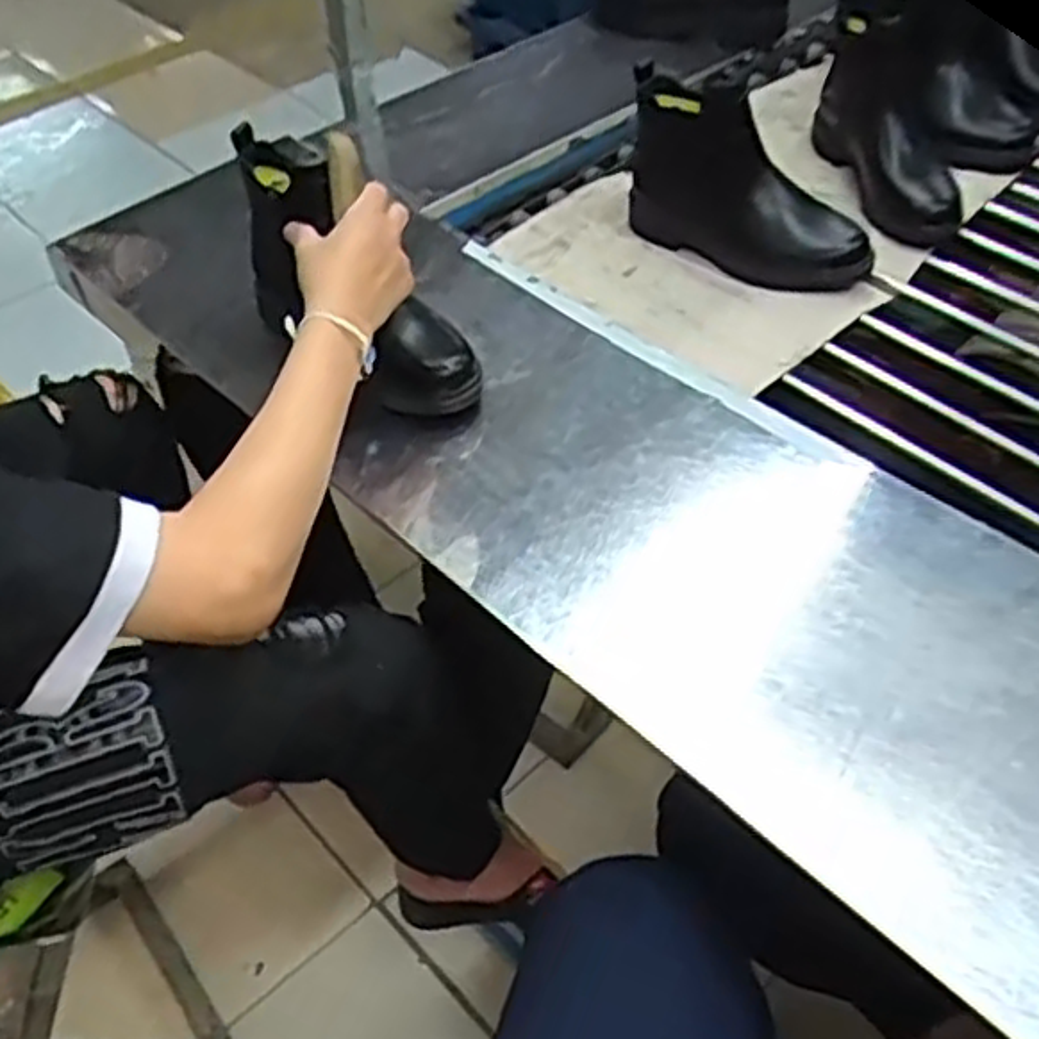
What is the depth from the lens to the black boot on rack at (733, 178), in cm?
102.5
